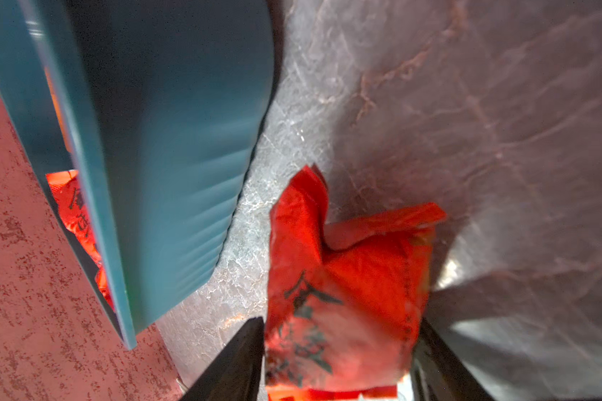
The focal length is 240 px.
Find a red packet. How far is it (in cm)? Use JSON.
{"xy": [349, 271], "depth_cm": 7.0}
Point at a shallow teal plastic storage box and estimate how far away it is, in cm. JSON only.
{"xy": [155, 59], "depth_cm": 5.5}
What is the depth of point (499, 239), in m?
0.069
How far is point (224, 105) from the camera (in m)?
0.079
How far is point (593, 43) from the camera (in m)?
0.048
